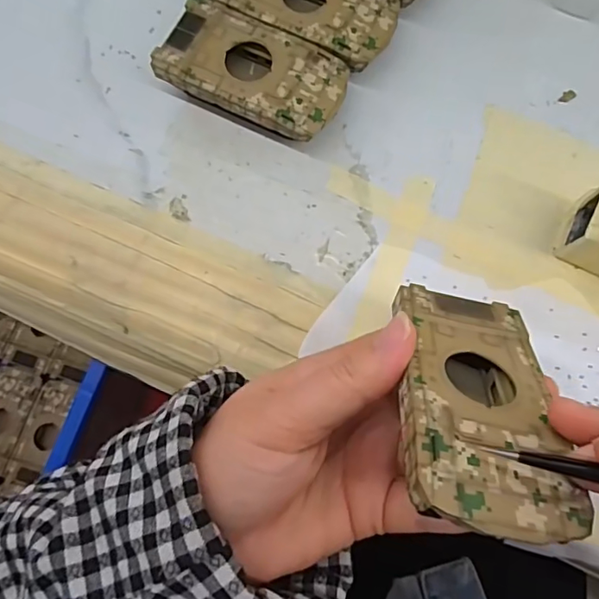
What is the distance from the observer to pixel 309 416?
17.8 cm

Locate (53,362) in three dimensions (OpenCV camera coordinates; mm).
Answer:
(-240, 61, 531)

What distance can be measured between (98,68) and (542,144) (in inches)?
9.99

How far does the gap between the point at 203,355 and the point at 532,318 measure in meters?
0.16

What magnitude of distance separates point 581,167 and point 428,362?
0.18 m

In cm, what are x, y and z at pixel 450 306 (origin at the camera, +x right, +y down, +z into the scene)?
(5.9, 0.3, 20.3)

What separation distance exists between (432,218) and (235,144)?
114 millimetres

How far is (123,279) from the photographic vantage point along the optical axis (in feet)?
0.86

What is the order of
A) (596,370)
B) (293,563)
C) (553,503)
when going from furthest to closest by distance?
(596,370) → (293,563) → (553,503)

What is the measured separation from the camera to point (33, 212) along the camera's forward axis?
0.883 ft

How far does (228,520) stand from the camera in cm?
18.2

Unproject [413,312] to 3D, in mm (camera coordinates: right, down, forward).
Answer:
(43, 5, 196)

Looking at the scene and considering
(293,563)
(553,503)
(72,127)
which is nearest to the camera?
(553,503)

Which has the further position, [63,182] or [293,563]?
[63,182]

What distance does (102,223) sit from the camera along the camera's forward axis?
27.0cm

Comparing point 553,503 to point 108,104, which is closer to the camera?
point 553,503

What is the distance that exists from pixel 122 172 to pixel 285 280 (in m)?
0.11

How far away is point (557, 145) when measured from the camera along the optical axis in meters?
0.28

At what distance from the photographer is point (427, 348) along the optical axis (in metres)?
0.18

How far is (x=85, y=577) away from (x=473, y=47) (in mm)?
308

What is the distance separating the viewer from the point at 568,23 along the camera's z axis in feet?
0.95

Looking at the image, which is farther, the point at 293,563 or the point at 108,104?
the point at 108,104

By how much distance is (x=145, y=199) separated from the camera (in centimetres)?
27.9
